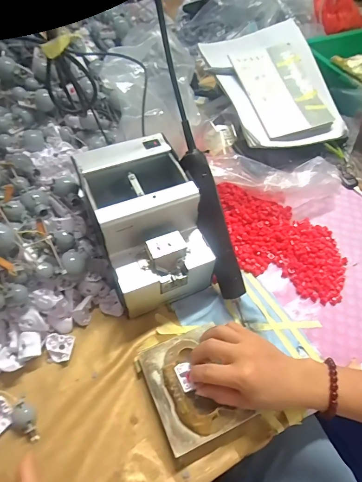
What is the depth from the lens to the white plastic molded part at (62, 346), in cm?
41.2
